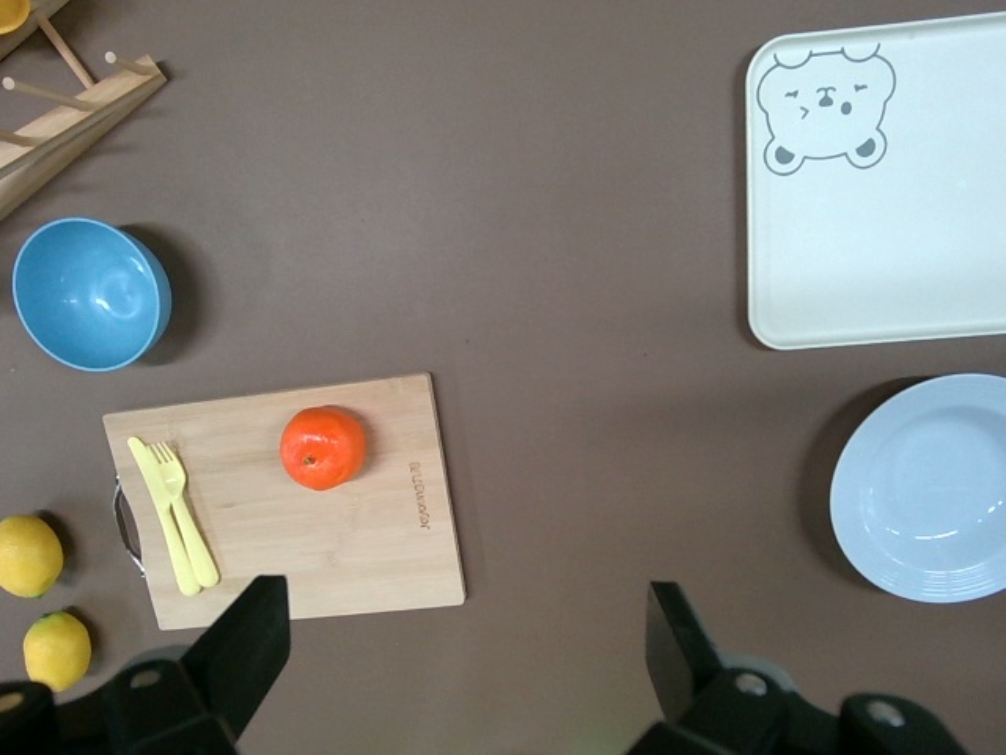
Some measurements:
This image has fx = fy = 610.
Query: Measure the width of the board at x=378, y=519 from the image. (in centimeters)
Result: 32.6 centimeters
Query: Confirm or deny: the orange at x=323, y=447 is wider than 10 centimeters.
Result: no
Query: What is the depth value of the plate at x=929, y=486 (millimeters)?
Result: 574 millimeters
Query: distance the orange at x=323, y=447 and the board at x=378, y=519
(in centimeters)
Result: 11.1 centimeters
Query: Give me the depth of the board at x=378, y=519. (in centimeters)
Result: 60.3 centimeters
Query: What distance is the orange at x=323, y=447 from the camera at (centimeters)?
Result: 53.3 centimeters
